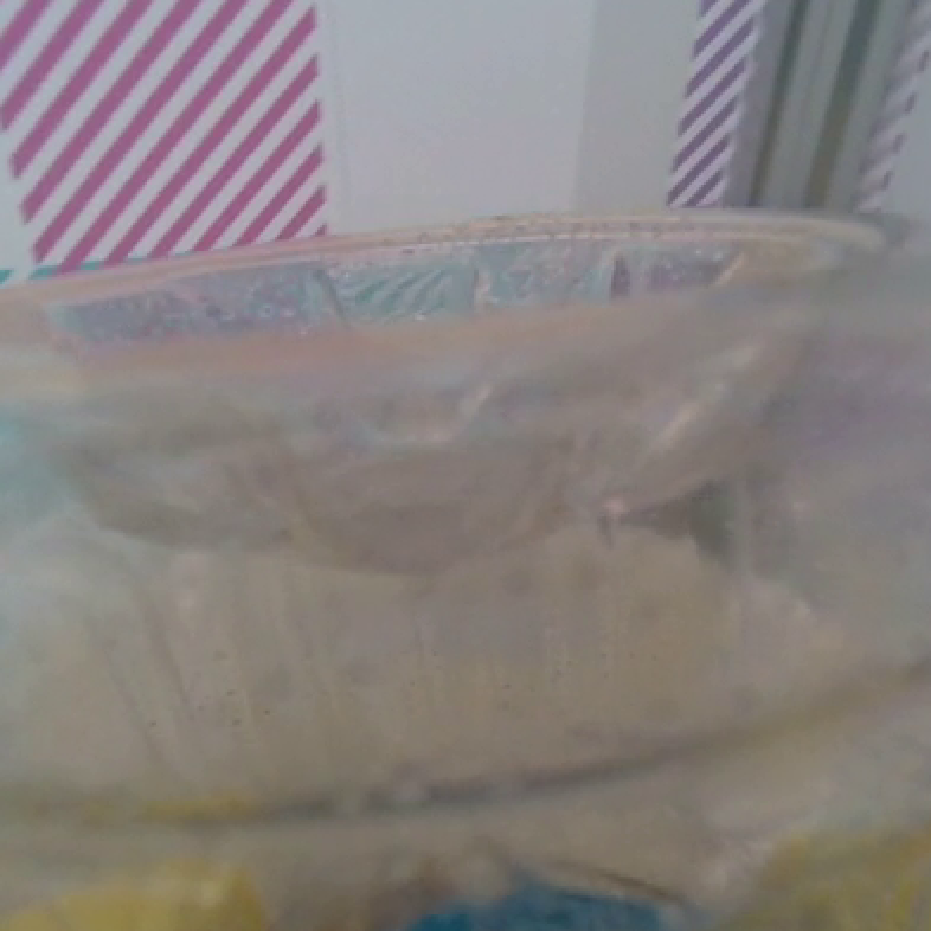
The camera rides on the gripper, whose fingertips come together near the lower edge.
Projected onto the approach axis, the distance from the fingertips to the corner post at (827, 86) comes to 27cm.
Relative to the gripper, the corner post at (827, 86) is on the right.
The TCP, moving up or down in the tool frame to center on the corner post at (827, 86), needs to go 7cm up.
